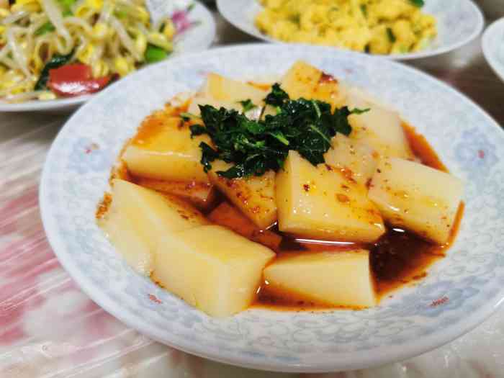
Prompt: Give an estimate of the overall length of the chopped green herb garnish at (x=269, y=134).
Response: approx. 7.5 centimetres

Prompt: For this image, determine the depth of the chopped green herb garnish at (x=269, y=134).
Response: approx. 27.3 centimetres

